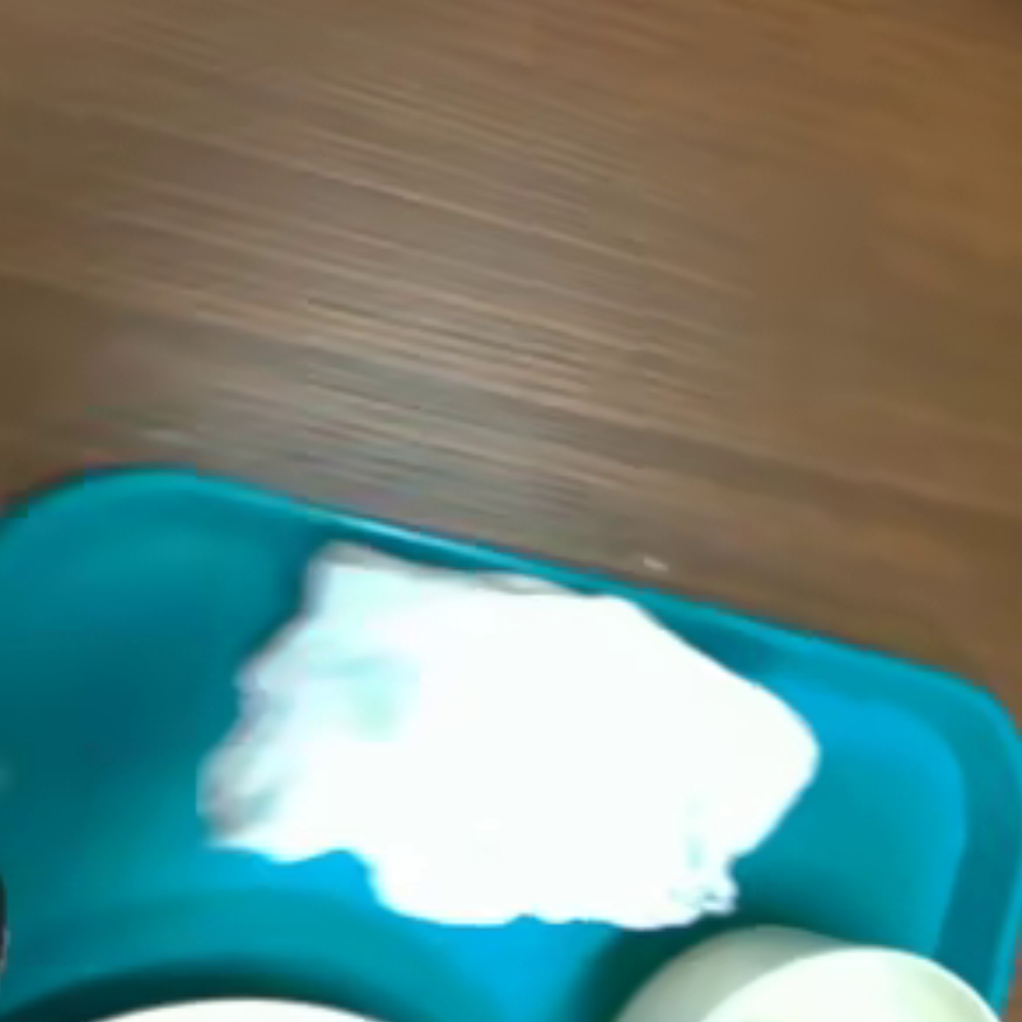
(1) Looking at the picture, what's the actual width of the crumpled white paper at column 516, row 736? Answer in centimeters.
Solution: It measures about 8.8 cm.
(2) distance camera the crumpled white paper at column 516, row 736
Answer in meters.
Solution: It's roughly 0.274 m from the lens.
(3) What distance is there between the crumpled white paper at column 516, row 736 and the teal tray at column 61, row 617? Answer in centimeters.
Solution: ~10.9 cm
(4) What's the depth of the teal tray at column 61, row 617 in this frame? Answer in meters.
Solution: Estimated at 0.257 m.
